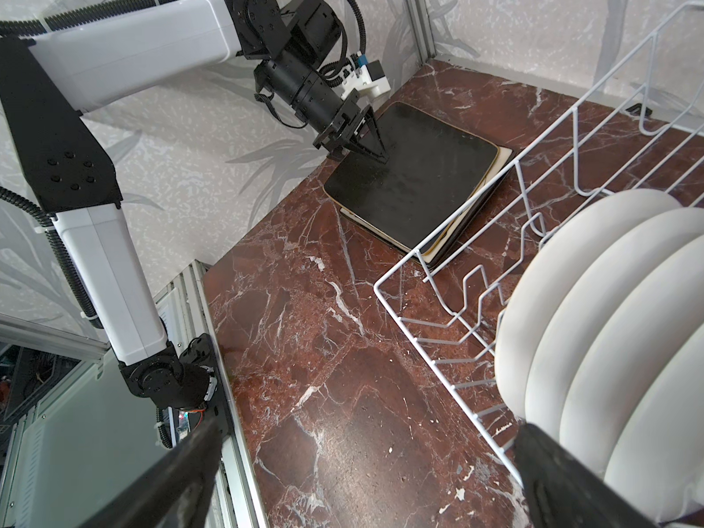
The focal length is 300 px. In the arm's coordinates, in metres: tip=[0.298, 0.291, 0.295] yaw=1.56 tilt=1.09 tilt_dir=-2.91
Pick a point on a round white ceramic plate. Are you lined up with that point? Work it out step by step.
Round white ceramic plate: at (610, 217)
Spot straight below the gripper: (473, 459)
Gap right in the picture ≈ 0.131 m
Gap up in the picture ≈ 0.118 m
Picture right, in the arm's axes = (cos(yaw), sin(yaw)) = (cos(1.56), sin(1.56)) = (0.011, 1.000)
Picture up, in the arm's axes = (-sin(yaw), cos(yaw)) = (-1.000, 0.011)
Move = gap right · picture right + gap up · picture up = 0.131 · (0.011, 1.000) + 0.118 · (-1.000, 0.011) = (-0.117, 0.132) m
Target = tip + move = (0.298, 0.291) + (-0.117, 0.132) = (0.181, 0.423) m
Length of the move = √((-0.117)² + 0.132²) = 0.176 m
Lined up (within 0.02 m)? 0.176 ≥ 0.02, so no
